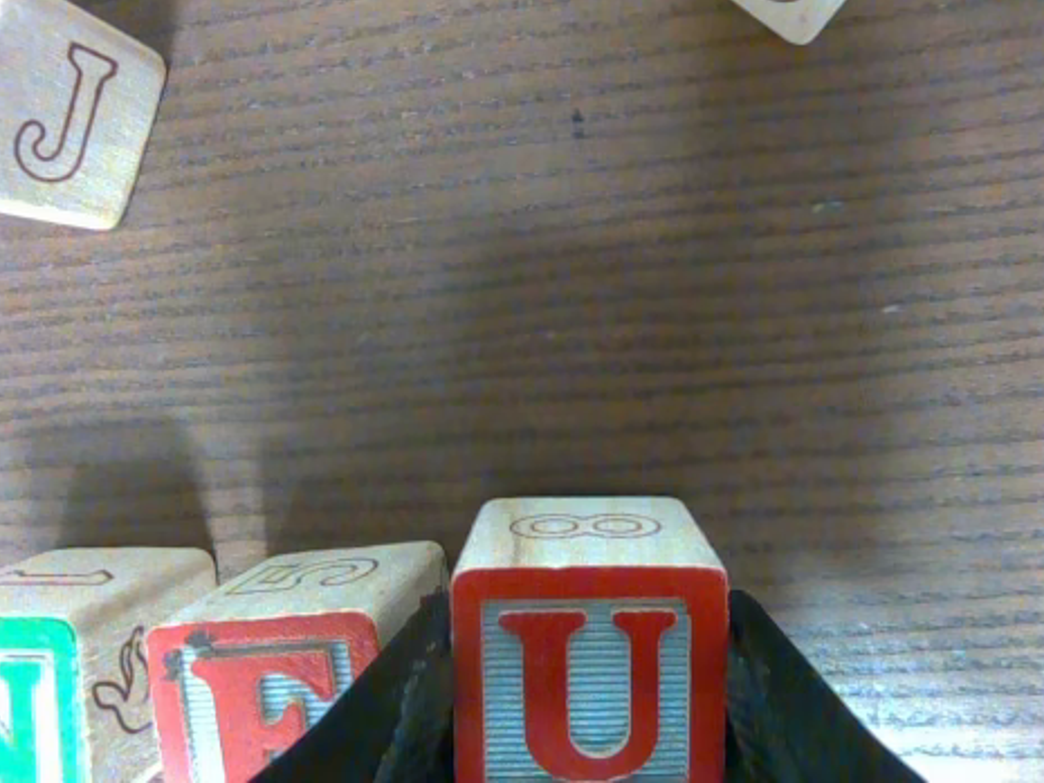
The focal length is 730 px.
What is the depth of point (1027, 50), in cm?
10.1
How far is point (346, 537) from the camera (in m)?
0.12
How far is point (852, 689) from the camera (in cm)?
11.0
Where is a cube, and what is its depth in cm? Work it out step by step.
Location: (587, 582)
Opposite edges: (454, 640), (726, 640)
Span in pixels = 726 - 454 = 272 px
Actual span ≈ 2.9 cm
Distance from the camera = focal length * actual span / span in pixels = 730 * 2.9 / 272 = 7.8 cm
